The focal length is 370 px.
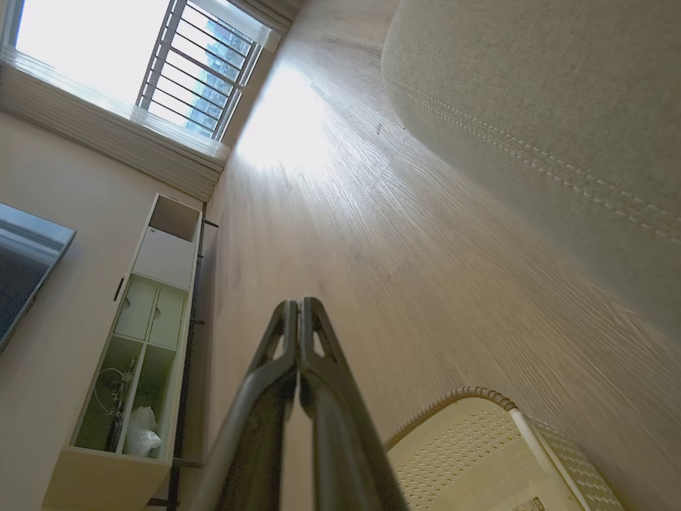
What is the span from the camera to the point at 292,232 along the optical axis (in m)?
1.456

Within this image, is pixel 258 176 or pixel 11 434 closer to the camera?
pixel 11 434

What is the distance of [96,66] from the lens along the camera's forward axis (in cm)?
297.1

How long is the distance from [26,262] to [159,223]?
803 millimetres

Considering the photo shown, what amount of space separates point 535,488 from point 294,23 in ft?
11.309

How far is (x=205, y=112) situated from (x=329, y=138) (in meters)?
2.534

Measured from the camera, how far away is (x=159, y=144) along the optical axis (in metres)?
3.259

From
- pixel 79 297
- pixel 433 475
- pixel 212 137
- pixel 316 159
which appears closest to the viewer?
pixel 433 475

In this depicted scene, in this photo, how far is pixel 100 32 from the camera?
2.859 meters

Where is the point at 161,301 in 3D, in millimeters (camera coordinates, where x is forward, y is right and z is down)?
(1784, -893, 235)

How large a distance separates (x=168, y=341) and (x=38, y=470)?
64.4 centimetres

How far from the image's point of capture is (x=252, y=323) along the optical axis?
1.486 m

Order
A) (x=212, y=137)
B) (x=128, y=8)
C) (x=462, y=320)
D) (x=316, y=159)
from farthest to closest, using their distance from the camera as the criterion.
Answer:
(x=212, y=137)
(x=128, y=8)
(x=316, y=159)
(x=462, y=320)

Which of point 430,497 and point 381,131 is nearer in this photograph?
point 430,497

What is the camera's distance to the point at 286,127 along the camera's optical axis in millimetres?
2090

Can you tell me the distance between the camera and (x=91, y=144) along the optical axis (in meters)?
3.103

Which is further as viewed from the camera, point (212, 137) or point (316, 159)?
point (212, 137)

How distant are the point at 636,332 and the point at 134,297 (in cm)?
181.8

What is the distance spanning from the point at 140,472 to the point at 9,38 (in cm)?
359.9

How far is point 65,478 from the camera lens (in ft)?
3.561

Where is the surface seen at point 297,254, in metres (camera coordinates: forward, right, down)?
(1.338, -0.157, -0.003)

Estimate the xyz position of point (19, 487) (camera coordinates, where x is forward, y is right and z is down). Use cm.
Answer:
(117.0, -112.3, 82.2)

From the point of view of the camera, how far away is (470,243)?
0.694m
